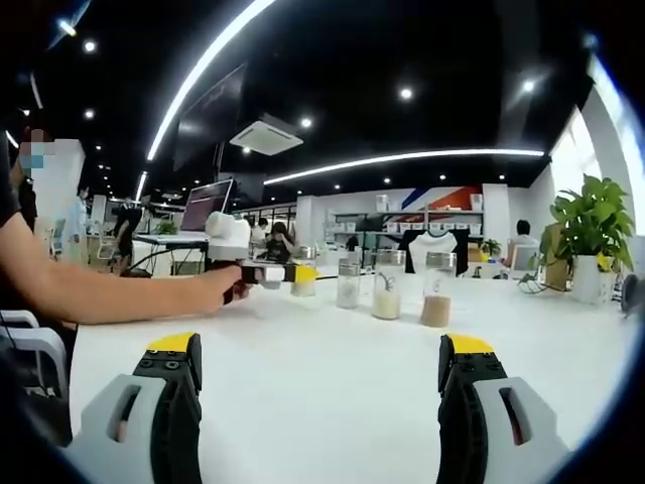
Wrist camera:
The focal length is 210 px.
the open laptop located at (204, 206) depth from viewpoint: 0.82 m
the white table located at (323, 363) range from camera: 0.20 m
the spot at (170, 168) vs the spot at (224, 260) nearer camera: the spot at (224, 260)
